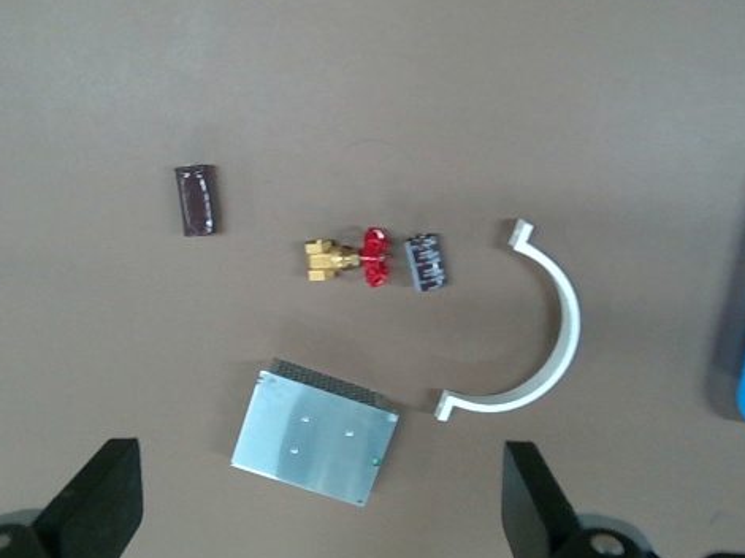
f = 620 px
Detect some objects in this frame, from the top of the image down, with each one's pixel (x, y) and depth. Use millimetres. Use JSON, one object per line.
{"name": "black terminal block", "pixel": [197, 189], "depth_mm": 539}
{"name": "black terminal block", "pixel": [427, 263], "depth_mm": 539}
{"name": "white curved handle", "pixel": [549, 374], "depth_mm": 562}
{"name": "silver metal box", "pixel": [303, 428], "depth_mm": 554}

